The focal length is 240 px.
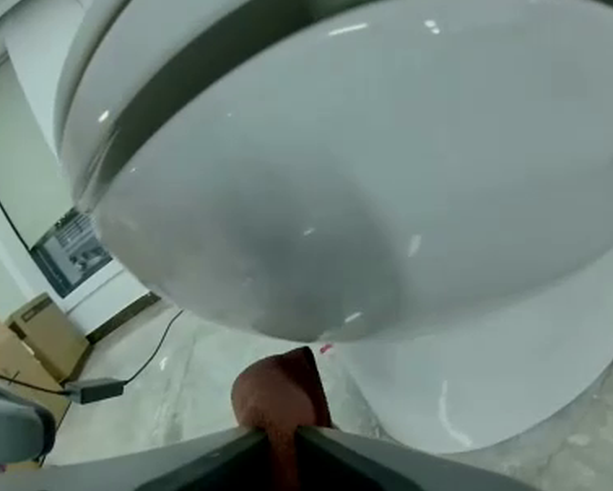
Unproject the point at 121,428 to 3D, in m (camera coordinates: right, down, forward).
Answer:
(-0.571, 0.528, 0.492)

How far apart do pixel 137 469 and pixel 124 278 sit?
1989 millimetres

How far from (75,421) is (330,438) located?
1269mm

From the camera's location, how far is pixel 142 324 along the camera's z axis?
1.283 meters

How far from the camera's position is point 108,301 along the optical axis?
1503 millimetres

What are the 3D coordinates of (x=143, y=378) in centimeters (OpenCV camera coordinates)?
(-61.4, 47.0, 71.4)

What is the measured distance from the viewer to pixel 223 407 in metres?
0.454

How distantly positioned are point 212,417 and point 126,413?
1.376ft

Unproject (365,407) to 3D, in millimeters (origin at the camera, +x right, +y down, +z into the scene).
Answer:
(101, 259, 339)

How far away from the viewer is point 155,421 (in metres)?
0.477

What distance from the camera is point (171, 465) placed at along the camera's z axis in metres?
0.046

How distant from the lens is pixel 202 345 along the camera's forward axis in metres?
0.759

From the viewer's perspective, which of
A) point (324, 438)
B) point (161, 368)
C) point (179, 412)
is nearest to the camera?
point (324, 438)

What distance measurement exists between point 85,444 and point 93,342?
1.360 m

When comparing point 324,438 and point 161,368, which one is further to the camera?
point 161,368

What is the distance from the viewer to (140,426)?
478mm

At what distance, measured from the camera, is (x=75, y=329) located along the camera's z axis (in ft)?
4.189

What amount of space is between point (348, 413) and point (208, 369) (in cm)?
45.6

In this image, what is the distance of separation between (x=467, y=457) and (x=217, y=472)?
1.136 feet

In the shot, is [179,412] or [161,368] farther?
[161,368]

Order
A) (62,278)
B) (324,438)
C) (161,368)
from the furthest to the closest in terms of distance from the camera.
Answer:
1. (62,278)
2. (161,368)
3. (324,438)

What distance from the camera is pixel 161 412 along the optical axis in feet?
1.664
